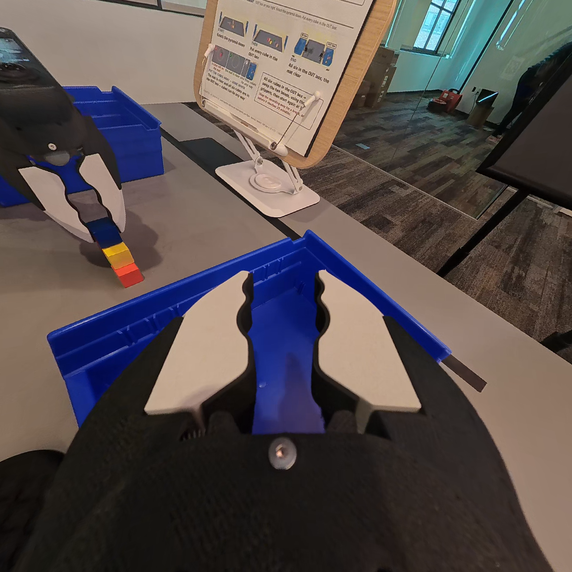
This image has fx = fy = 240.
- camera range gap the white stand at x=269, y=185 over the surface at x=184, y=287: 31.8 cm
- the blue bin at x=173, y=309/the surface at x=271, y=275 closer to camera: the blue bin at x=173, y=309
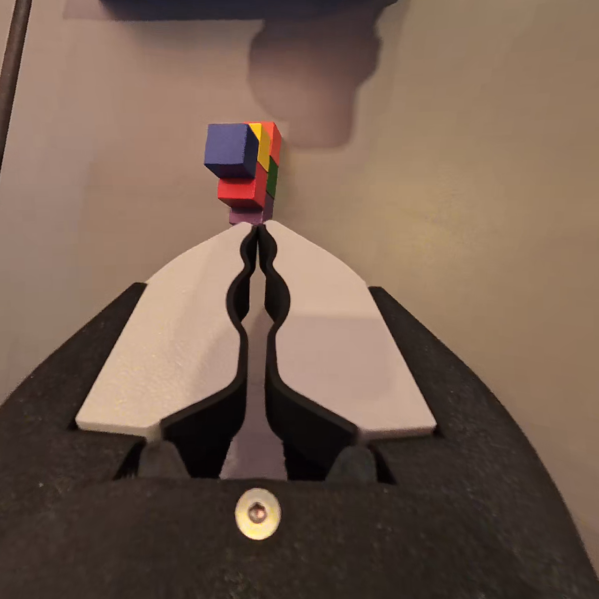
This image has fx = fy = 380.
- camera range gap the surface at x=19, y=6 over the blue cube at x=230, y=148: 11.6 cm
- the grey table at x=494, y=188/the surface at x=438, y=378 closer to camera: the surface at x=438, y=378
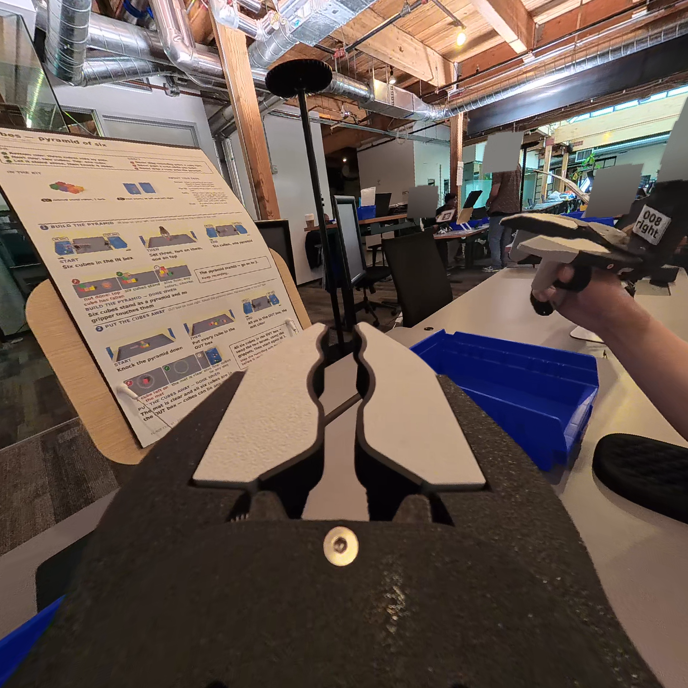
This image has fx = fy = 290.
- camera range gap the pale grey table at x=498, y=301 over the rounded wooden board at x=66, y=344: 92.8 cm
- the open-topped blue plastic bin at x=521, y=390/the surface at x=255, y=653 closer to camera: the surface at x=255, y=653
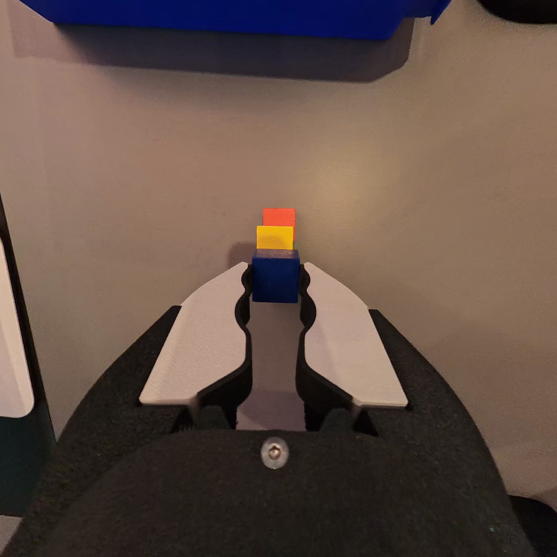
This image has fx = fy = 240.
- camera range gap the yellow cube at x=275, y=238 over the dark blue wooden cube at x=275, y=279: 3.9 cm
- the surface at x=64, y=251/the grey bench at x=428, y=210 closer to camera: the grey bench at x=428, y=210
